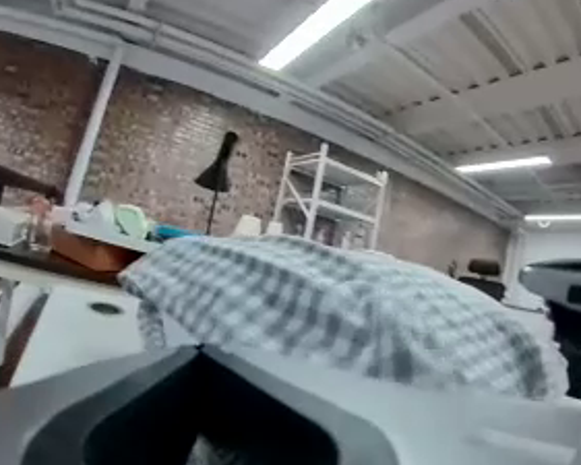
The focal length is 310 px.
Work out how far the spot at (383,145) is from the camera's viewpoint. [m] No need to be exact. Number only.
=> 4.4
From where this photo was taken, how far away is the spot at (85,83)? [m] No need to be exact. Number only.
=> 2.3
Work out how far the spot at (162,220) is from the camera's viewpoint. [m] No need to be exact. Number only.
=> 2.9
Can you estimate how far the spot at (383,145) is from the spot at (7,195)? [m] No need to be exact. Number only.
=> 4.6
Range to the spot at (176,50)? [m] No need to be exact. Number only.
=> 2.5
